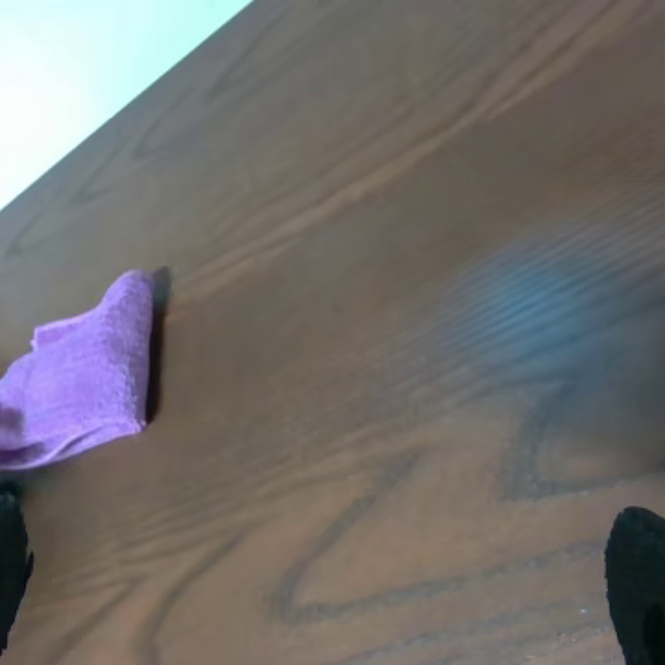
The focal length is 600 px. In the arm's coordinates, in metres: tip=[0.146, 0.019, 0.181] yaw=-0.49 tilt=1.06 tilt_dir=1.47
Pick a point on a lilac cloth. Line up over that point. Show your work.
Lilac cloth: pixel (65, 407)
Where the gripper would land: (591, 618)
Error right in the picture ≈ -0.314 m
Error up in the picture ≈ 0.144 m
Picture right, in the arm's axes = (cos(yaw), sin(yaw)) = (cos(-0.49), sin(-0.49)) = (0.882, -0.471)
Picture up, in the arm's axes = (-sin(yaw), cos(yaw)) = (0.471, 0.882)
Move = error right × picture right + error up × picture up = -0.314 × (0.882, -0.471) + 0.144 × (0.471, 0.882) = (-0.209, 0.275) m
Target = tip + move = (0.146, 0.019) + (-0.209, 0.275) = (-0.063, 0.294) m
Length of the move = √((-0.209)² + 0.275²) = 0.345 m
Lined up already (within 0.02 m)? 0.345 ≥ 0.02, so no
